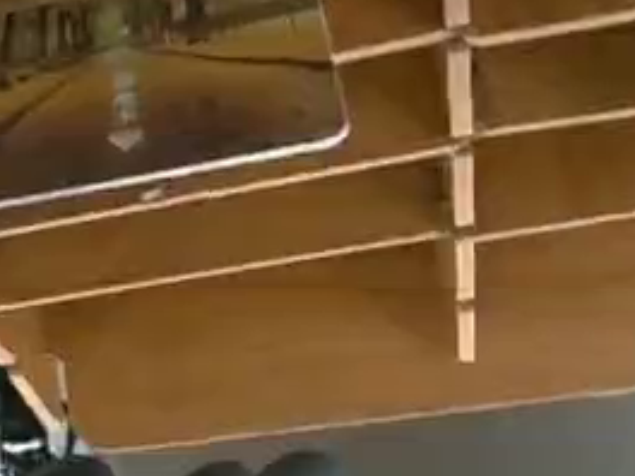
What's the range from the camera to the point at (133,75)? Report lengths in cm. Digits only.

13.7

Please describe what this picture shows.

The picture shows a brown structure with thin, light-edged dividers crossing one another, a glossy panel with a rounded corner at the upper left, a grey surface below, and some dark objects along the bottom edge.

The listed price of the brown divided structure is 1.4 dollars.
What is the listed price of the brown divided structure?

The listed price is 1.4 dollars.

How far is it from the point at (547,289) over to the point at (133,75)? Report lengths in cm. Digits only.

14.8

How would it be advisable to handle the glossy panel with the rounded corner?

It should be held gently by its edges to avoid scratching or smudging its shiny surface.

How far away from the viewer does the point at (547,289) sit? Report lengths in cm. Digits only.

26.0

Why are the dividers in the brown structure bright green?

The dividers are not green; they are brown with pale, light-coloured edges.

How far off is the point at (475,179) from whoever took this picture? Report lengths in cm. Digits only.

21.4

